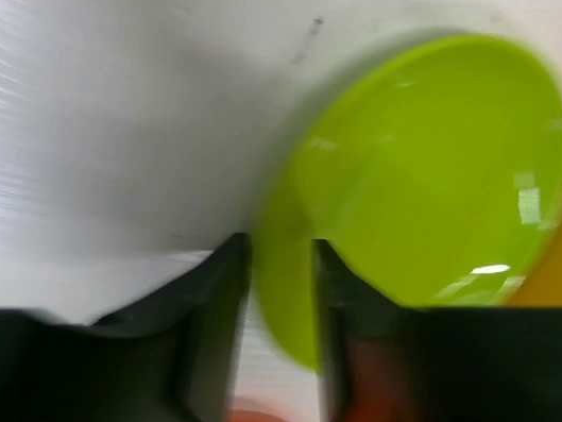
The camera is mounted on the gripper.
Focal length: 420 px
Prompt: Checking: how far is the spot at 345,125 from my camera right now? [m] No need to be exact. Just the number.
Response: 0.14

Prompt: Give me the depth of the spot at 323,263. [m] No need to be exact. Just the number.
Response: 0.12

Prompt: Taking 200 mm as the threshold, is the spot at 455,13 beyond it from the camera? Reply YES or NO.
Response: NO

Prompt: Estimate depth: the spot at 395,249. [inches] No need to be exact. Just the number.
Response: 7

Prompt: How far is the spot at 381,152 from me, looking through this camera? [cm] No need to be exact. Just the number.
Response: 15

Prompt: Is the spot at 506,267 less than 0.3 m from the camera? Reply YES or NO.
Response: YES

